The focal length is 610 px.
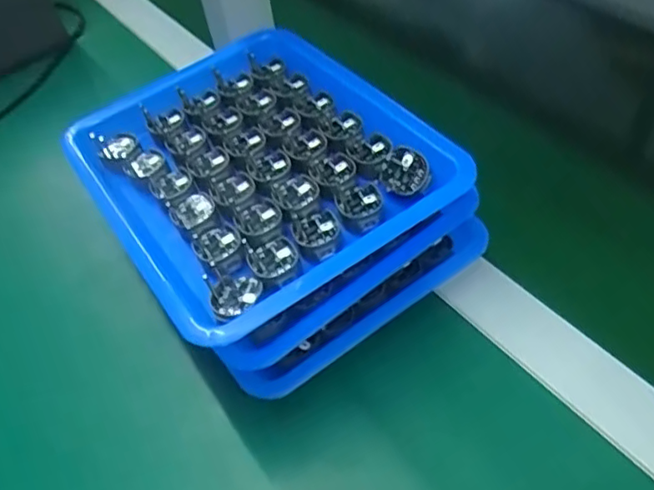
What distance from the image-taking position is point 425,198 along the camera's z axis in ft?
1.020

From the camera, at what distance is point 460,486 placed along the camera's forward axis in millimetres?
293

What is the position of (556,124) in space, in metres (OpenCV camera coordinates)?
(0.677, -0.355, 1.798)

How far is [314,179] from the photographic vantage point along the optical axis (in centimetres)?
34.7

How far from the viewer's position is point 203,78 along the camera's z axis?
0.416 metres

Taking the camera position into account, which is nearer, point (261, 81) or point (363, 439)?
point (363, 439)

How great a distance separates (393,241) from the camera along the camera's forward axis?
12.86 inches

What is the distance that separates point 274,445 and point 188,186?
156 millimetres

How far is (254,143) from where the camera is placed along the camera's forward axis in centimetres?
37.7

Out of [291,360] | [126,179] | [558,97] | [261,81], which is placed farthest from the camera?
[558,97]

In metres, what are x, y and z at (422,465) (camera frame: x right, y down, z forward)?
(0.047, 0.109, 0.302)

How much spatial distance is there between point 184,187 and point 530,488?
246 mm

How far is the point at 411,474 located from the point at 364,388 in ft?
0.160

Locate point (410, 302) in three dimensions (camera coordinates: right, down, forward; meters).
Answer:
(0.047, 0.032, 0.345)

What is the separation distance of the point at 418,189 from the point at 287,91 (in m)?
0.130

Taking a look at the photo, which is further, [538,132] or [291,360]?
[538,132]

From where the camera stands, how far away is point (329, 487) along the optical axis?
309 mm

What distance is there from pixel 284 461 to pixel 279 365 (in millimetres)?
51

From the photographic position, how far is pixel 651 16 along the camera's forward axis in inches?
40.35

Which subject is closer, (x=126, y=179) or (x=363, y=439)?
(x=363, y=439)

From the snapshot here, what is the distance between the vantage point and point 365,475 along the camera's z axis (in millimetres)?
307

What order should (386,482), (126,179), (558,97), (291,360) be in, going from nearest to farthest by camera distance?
(386,482) → (291,360) → (126,179) → (558,97)
